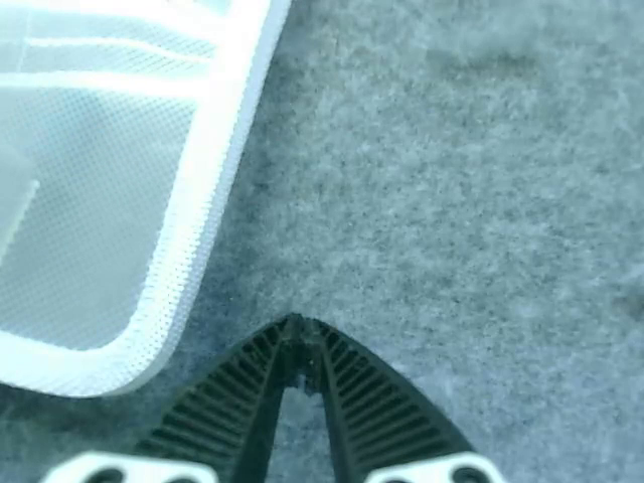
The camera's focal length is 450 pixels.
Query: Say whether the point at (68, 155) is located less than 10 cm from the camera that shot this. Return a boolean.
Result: False
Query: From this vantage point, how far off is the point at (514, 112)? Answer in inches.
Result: Roughly 5.7 in.
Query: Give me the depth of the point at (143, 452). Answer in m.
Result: Roughly 0.079 m.
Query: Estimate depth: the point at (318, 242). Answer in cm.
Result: Roughly 14.1 cm.
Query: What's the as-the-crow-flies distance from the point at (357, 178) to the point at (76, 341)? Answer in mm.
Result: Roughly 100 mm.
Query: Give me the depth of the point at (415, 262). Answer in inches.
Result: Roughly 5.4 in.
